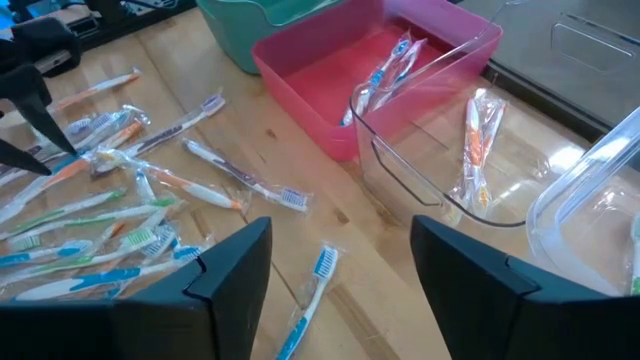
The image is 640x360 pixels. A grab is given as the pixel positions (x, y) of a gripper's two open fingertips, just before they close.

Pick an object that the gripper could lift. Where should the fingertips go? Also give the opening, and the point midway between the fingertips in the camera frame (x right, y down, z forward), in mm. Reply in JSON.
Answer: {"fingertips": [[282, 216], [301, 186]], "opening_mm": 40, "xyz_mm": [-28, 25, 343]}

